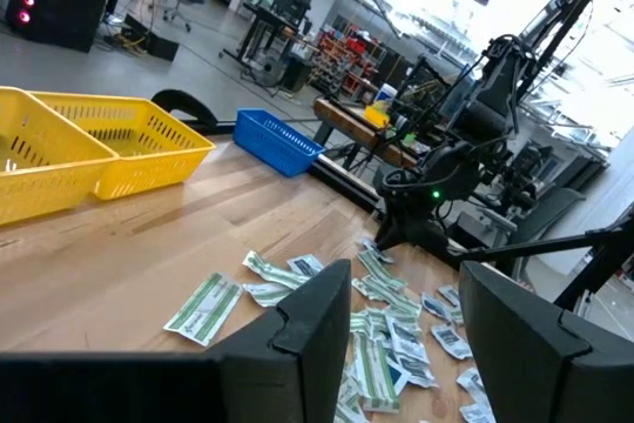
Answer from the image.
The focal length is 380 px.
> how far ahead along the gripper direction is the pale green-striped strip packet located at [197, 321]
approximately 158mm
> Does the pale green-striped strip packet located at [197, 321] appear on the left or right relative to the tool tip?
left
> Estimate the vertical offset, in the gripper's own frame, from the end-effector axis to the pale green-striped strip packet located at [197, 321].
down 127mm
